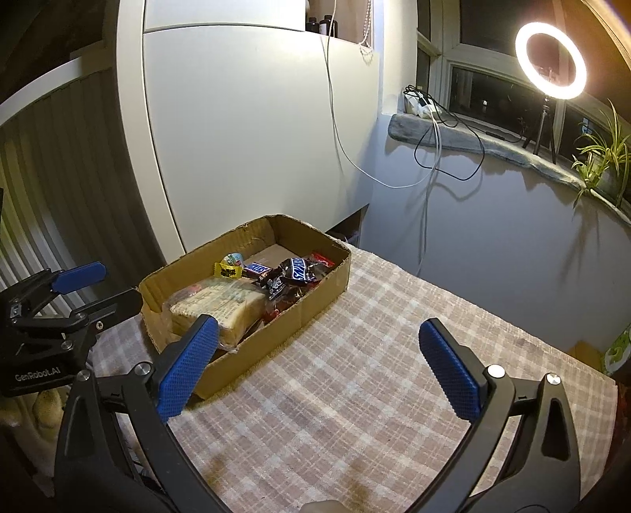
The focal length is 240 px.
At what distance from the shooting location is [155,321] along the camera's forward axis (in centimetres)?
27.2

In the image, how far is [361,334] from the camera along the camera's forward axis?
0.959ft

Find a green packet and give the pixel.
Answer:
(617, 347)

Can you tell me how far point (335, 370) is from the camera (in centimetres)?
25.3

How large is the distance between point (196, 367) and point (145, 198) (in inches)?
11.96

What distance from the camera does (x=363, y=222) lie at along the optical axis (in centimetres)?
91.8

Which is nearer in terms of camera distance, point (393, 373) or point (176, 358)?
point (176, 358)

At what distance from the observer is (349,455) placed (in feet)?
0.562

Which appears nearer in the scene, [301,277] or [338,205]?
[301,277]

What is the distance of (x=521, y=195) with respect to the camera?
0.473 metres

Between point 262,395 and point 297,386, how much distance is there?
0.040 metres

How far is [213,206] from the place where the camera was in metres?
0.393

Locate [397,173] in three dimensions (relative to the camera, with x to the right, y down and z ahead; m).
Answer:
(0.259, -0.242, 0.723)

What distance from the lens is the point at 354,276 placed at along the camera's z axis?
0.375 meters

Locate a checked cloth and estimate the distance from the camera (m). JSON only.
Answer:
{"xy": [354, 374], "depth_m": 0.248}

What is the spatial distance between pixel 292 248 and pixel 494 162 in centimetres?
57.4

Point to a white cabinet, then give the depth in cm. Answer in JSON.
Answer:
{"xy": [256, 138], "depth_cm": 40.0}

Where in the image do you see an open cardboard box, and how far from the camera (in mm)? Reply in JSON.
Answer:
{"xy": [315, 303], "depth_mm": 292}

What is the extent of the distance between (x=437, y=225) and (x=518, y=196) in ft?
0.936

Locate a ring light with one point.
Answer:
(550, 59)

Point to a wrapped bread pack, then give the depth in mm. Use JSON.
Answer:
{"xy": [221, 303], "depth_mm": 243}

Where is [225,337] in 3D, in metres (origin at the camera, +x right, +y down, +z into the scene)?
(-0.085, 0.082, 0.205)
